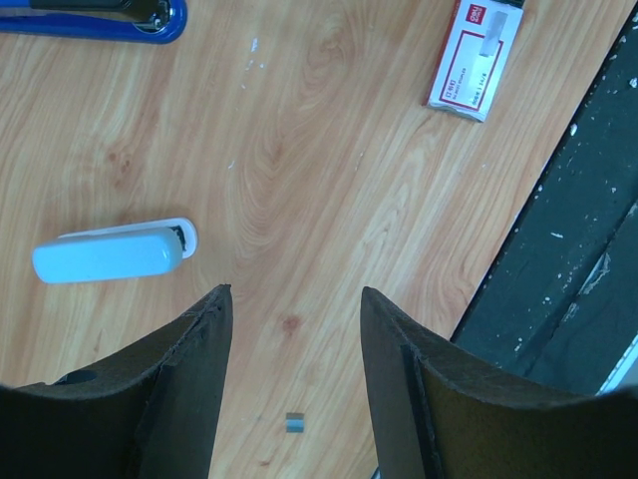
(1) Which is nearer to us in this shot, the pale blue-white stapler at (x=113, y=252) or the point at (x=438, y=419)?
Solution: point at (x=438, y=419)
(2) Guess how far the point at (x=231, y=100) is from the lens. Answer in centimetres. Leave out the unit.
Solution: 28.8
(3) How far off is the point at (x=168, y=235) from whoever took this picture? Answer in centimetres. Leave out the unit.
Solution: 26.6
